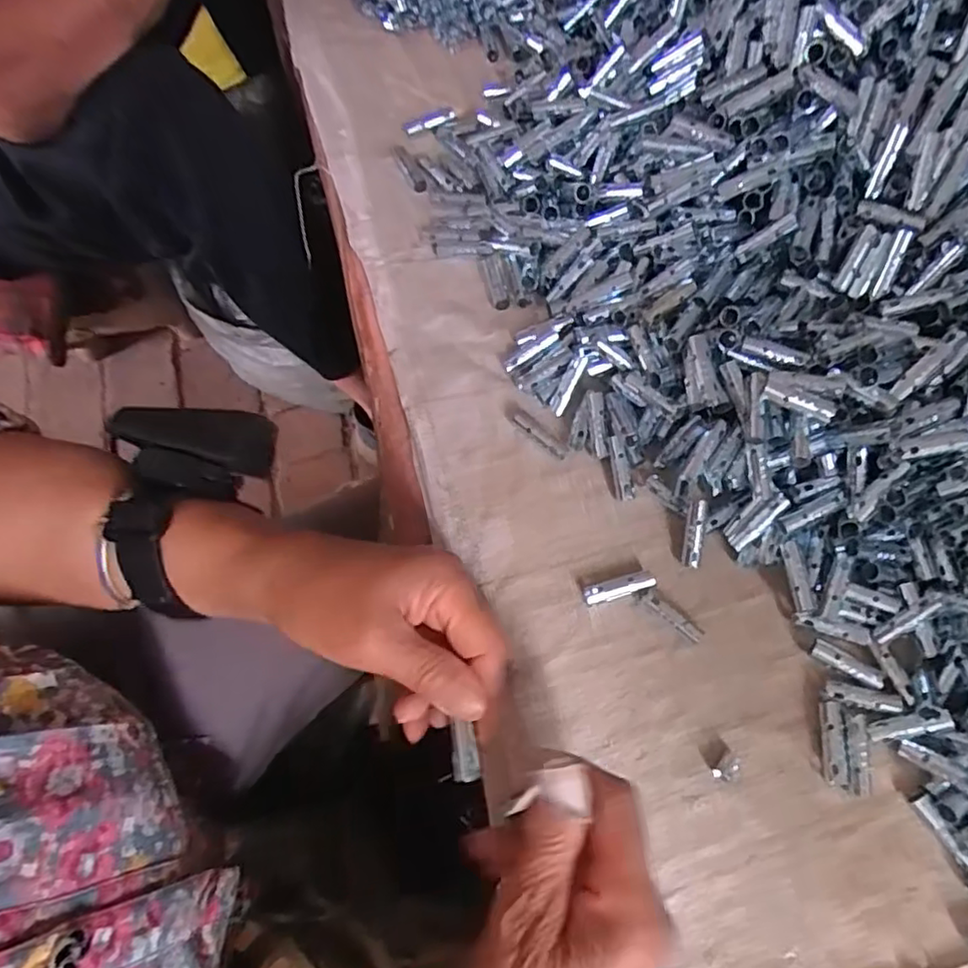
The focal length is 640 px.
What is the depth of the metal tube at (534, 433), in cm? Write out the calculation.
Edges: (512, 414), (565, 458)
Real size: about 4.2 cm
Size in pixels = sqrt((565 - 512)^2 + (458 - 414)^2) = 69 px
Depth = focal length * real size / size in pixels = 640 * 4.2 / 69 = 39.0 cm
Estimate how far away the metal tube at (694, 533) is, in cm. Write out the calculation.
Edges: (700, 497), (690, 568)
Real size: about 4.1 cm
Size in pixels = sqrt((700 - 690)^2 + (568 - 497)^2) = 72 px
Depth = focal length * real size / size in pixels = 640 * 4.1 / 72 = 36.4 cm
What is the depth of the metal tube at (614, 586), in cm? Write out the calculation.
Edges: (583, 599), (655, 578)
Real size: about 4.2 cm
Size in pixels = sqrt((655 - 583)^2 + (599 - 578)^2) = 75 px
Depth = focal length * real size / size in pixels = 640 * 4.2 / 75 = 35.8 cm
